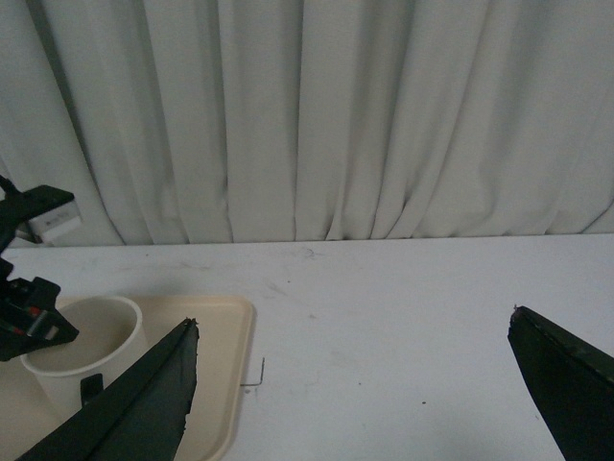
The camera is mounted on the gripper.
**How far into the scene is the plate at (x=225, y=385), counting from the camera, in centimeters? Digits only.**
38.5

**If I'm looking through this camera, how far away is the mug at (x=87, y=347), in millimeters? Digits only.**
386

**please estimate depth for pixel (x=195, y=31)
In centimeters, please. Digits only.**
42.5

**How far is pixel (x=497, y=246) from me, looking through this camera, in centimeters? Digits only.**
60.9

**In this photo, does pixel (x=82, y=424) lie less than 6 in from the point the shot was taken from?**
yep

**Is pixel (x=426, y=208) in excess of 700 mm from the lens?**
nope

